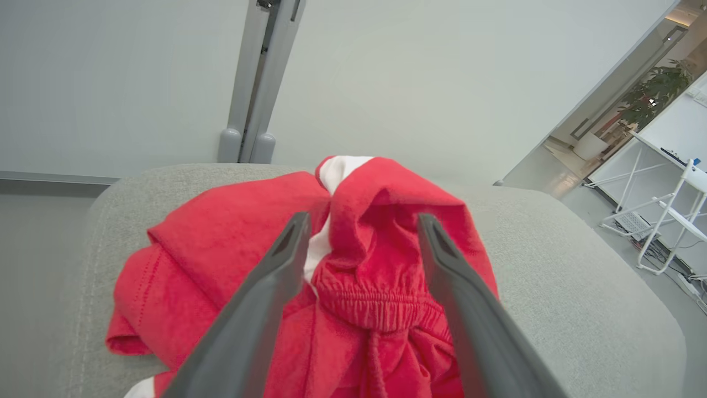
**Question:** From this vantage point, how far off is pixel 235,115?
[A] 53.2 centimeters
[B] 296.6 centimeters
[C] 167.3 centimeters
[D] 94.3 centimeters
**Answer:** [A]

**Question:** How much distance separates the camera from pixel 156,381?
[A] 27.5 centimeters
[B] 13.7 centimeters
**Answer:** [B]

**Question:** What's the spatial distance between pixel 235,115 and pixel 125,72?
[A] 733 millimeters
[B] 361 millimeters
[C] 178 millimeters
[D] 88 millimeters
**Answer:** [C]

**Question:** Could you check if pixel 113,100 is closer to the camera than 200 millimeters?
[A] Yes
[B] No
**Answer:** [B]

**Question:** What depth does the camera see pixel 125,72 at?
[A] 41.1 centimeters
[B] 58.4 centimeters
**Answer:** [A]

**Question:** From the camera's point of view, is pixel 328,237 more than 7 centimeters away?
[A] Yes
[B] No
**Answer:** [A]

